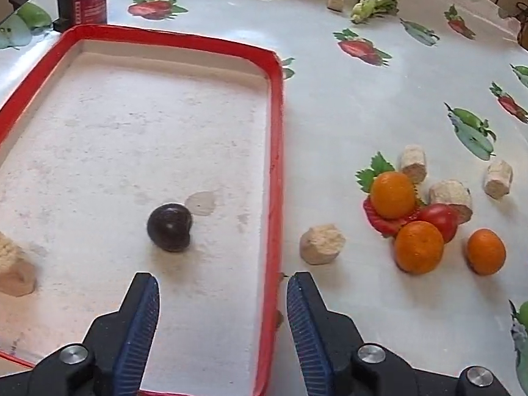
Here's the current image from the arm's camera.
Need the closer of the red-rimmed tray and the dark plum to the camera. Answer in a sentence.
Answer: That would be the dark plum.
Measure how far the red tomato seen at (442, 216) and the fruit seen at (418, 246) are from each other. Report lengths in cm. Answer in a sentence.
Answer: I get 4.3 cm.
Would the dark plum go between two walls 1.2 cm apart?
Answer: No.
